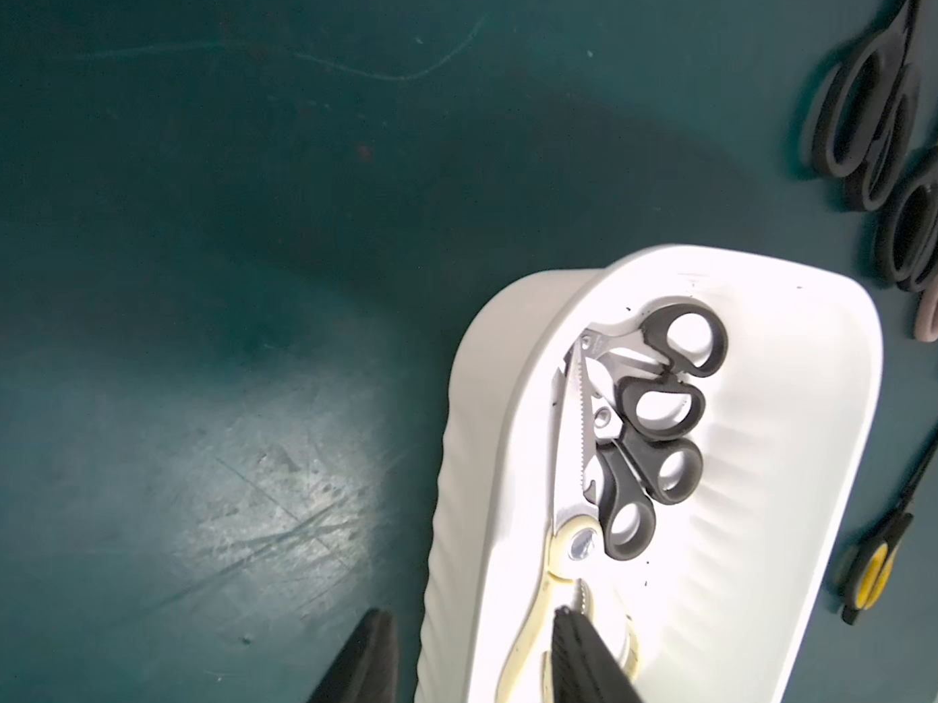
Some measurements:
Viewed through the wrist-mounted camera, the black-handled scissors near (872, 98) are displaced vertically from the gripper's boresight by 104 mm up.
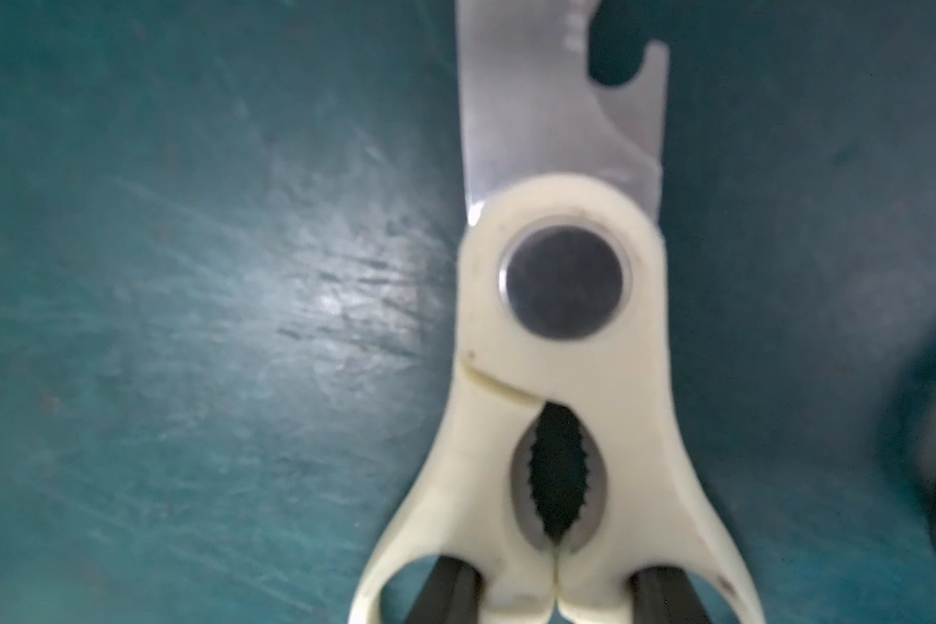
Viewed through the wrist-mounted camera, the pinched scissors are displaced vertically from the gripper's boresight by 51 mm up.
